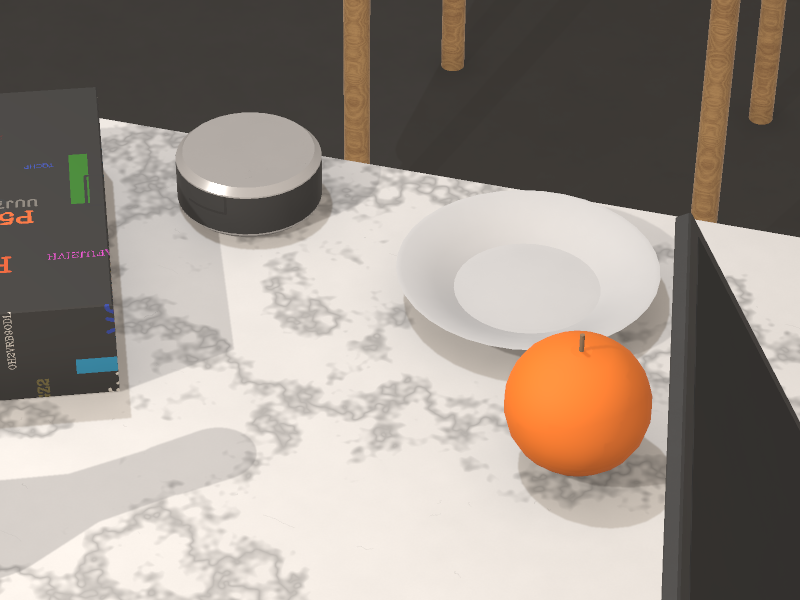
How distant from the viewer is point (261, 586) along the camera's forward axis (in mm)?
1234

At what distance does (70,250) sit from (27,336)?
0.06 meters

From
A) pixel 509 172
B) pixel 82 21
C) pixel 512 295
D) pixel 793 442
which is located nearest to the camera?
pixel 793 442

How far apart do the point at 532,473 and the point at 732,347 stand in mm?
181

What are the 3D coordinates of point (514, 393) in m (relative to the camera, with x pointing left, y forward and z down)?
(-0.058, 1.273, 0.047)

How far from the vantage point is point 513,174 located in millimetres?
2898

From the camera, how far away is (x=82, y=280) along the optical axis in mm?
1328

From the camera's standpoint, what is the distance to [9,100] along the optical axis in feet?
4.80

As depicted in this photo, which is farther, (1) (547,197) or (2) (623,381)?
(1) (547,197)

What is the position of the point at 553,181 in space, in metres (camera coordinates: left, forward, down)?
(-0.176, 2.888, -0.136)

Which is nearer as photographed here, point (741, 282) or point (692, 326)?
point (692, 326)

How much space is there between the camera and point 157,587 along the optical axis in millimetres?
1233

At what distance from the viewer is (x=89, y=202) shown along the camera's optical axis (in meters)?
1.38

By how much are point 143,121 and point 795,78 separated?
0.79 m

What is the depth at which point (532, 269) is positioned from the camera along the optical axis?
143.0cm

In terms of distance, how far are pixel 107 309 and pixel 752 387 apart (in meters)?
0.35

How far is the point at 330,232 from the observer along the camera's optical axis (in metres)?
1.46

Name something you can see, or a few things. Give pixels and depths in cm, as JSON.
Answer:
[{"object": "plate", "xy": [527, 268], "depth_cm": 143.1}]
